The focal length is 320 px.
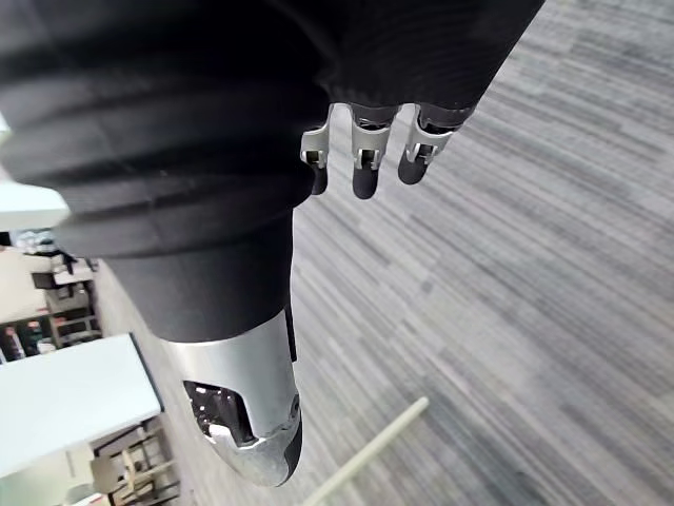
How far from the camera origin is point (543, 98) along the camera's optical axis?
1.748ft

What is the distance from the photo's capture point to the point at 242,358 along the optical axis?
70 mm

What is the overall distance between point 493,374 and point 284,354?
0.72 m

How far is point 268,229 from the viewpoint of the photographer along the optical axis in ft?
0.20

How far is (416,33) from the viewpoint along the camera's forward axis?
0.06m

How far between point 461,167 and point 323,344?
69.7 centimetres

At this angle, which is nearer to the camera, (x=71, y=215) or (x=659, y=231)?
(x=71, y=215)

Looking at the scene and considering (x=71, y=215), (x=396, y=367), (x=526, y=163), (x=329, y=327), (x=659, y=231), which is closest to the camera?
(x=71, y=215)

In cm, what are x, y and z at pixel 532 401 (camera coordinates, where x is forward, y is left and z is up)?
(61.9, -40.2, -26.9)

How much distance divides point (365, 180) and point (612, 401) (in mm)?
643

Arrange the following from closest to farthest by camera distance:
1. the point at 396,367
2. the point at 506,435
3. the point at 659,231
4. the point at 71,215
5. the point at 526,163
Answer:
the point at 71,215 < the point at 659,231 < the point at 526,163 < the point at 506,435 < the point at 396,367

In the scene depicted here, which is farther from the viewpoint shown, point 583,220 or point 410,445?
point 410,445

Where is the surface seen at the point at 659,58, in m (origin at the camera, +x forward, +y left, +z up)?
(0.425, -0.467, 0.288)

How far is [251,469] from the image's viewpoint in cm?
8.8

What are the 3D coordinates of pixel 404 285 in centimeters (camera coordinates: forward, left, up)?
(80.1, -19.6, -5.3)

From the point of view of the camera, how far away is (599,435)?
54.5cm

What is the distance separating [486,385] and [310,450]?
33.79 inches

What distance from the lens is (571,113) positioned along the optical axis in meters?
0.51

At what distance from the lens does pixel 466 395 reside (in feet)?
2.37

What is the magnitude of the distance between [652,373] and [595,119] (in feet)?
1.33

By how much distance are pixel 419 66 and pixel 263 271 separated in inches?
2.22

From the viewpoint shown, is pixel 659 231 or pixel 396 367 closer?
pixel 659 231

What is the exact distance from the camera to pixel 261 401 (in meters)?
0.08
